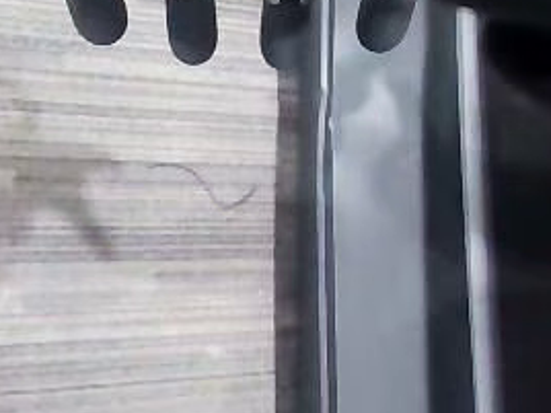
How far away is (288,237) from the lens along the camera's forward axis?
0.64 meters

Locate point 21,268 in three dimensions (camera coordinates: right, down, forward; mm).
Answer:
(-226, 54, 554)

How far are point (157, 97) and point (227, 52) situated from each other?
0.09 meters

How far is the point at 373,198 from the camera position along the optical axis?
52.7 cm

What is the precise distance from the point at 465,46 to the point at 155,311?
370mm

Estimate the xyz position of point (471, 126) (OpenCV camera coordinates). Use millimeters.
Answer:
(171, -71, 551)

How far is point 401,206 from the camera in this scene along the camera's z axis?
1.753 ft

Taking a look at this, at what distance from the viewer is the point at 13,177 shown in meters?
0.56

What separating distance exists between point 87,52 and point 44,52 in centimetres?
3.8

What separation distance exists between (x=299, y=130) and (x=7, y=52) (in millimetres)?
286

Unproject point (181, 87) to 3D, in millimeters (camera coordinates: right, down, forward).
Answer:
(-92, -118, 612)

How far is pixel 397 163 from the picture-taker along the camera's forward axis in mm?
535

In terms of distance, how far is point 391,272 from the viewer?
52.7cm

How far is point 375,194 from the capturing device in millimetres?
527

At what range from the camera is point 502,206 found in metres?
0.56

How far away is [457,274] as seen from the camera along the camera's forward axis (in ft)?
1.78

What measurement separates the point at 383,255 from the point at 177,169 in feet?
0.71

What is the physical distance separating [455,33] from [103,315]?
40.4 centimetres
